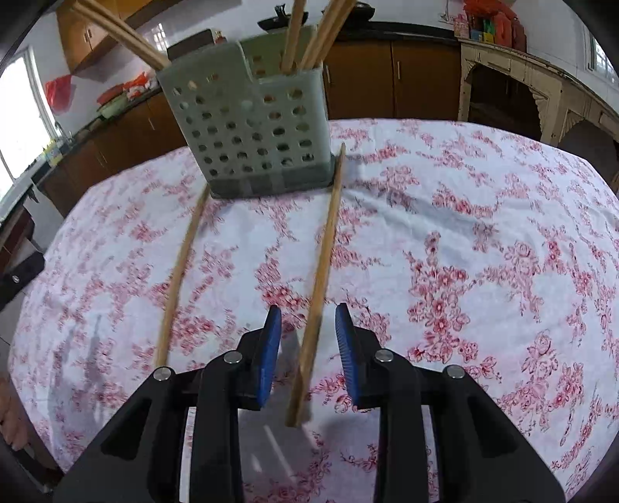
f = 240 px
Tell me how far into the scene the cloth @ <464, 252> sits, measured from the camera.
14.5 centimetres or so.
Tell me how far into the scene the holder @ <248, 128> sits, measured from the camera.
16.4 centimetres or so.
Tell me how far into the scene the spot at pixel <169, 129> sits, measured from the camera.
125.3 centimetres or so.
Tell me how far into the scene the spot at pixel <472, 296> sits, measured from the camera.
12.4 centimetres or so.
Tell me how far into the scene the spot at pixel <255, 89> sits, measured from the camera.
13.7 centimetres or so.
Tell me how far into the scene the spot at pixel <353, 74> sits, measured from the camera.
99.5 centimetres or so.
